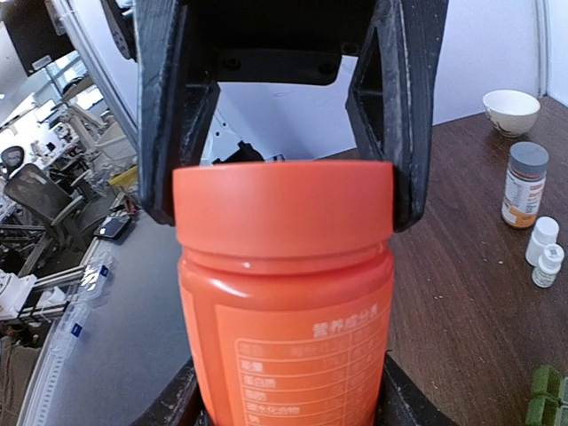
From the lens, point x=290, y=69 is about 11.6 centimeters away.
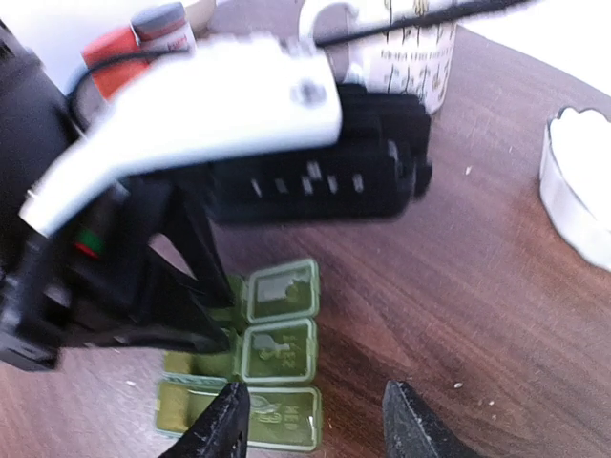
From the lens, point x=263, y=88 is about 6.4 centimeters away.
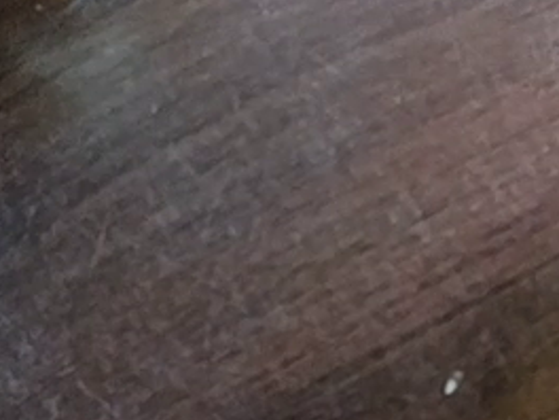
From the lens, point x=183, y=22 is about 12.9 centimeters away.
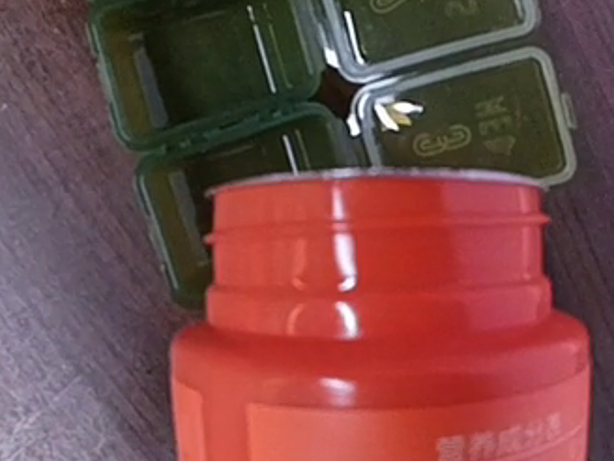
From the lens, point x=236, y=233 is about 7.0 centimeters away.
